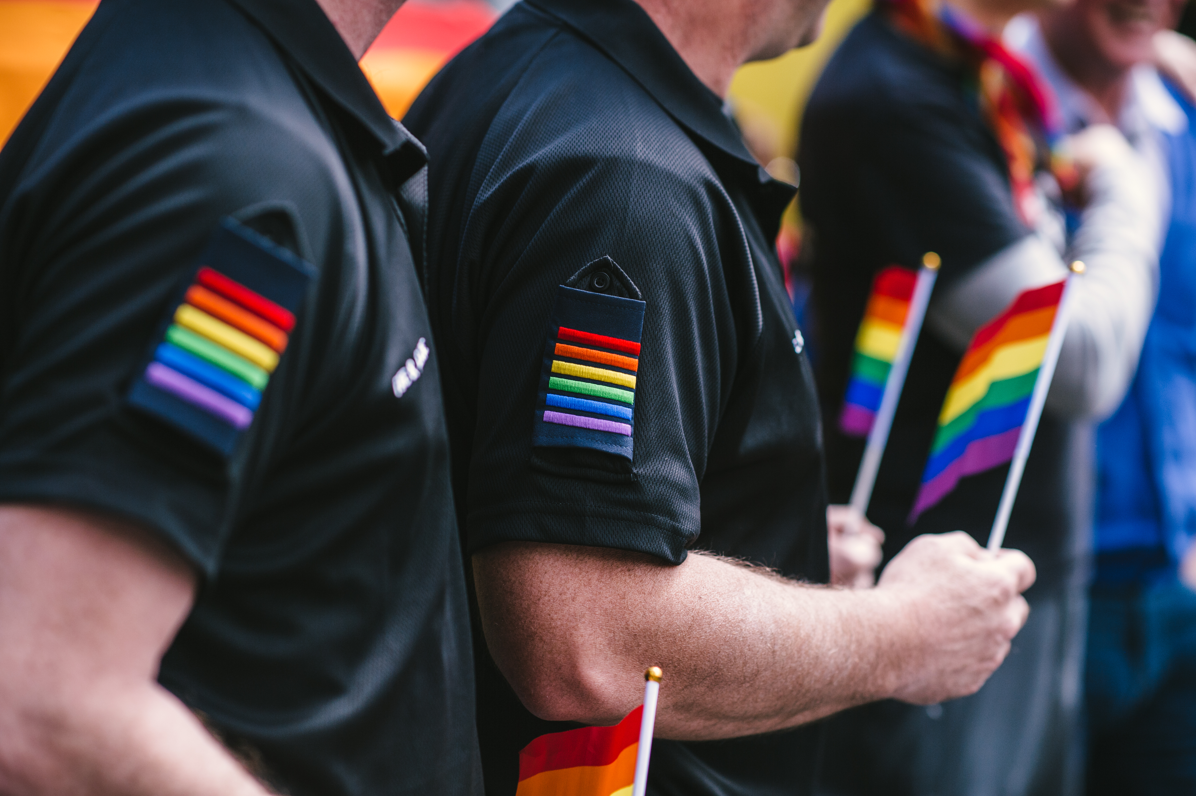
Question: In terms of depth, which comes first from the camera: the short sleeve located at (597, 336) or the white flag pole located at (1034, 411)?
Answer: The short sleeve

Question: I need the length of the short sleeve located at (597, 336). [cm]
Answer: 22.4 cm

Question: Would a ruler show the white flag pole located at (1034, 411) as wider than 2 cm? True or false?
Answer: False

